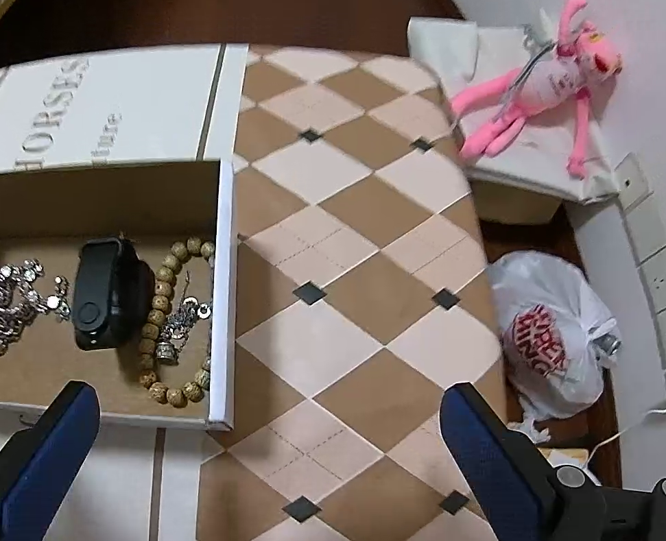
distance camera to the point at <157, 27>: 100.4cm.
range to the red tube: Not visible.
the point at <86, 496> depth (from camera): 17.3cm.
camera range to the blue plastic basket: Not in the image.
